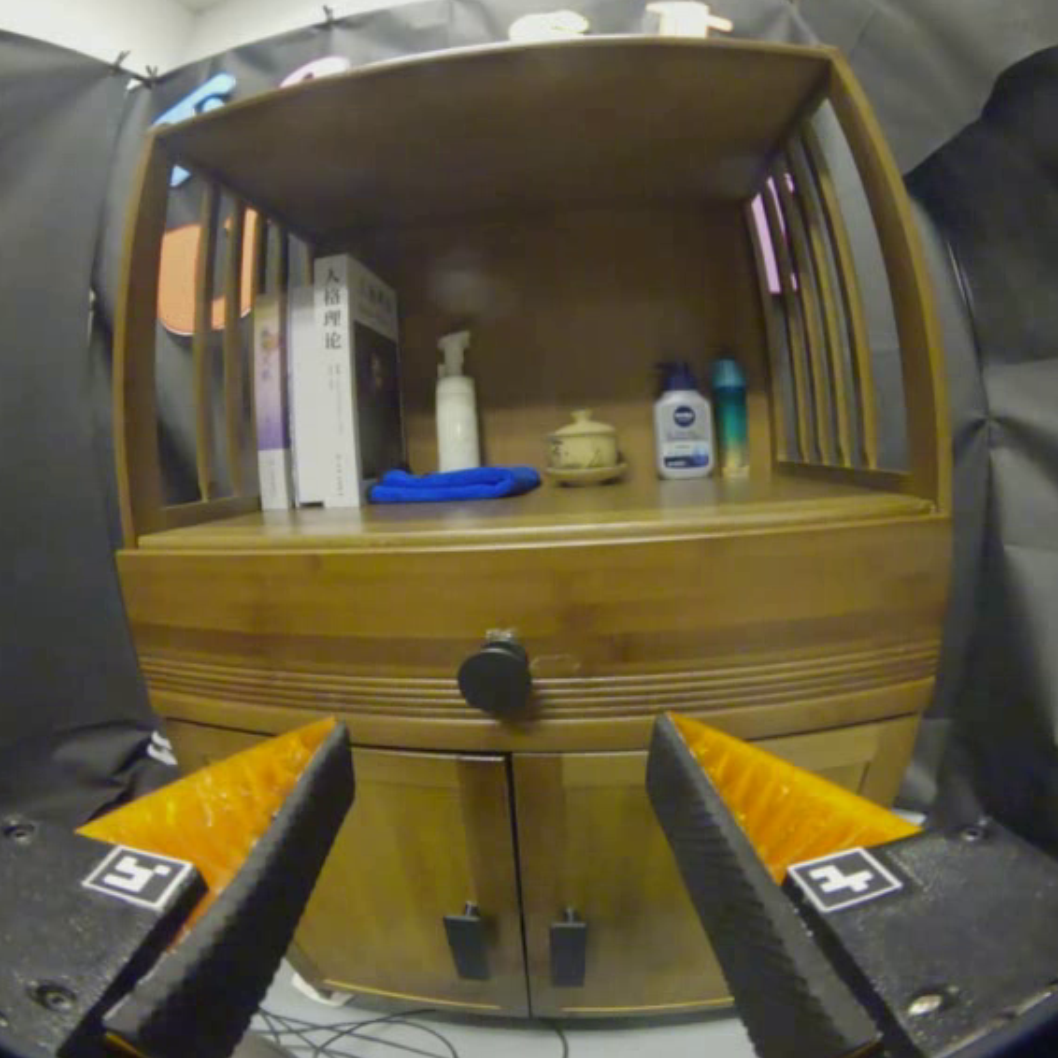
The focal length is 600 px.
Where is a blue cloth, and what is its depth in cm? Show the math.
Position in the image: (466, 485)
Edge pixels: (372, 486), (538, 483)
Span in the image = √((538 - 372)² + (486 - 483)²) = 166 px
Actual span ≈ 16.2 cm
Depth = focal length · actual span / span in the image = 600 · 16.2 / 166 = 58.6 cm
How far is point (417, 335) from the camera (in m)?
0.696
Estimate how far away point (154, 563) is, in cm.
33.9
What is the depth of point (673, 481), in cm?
59.2
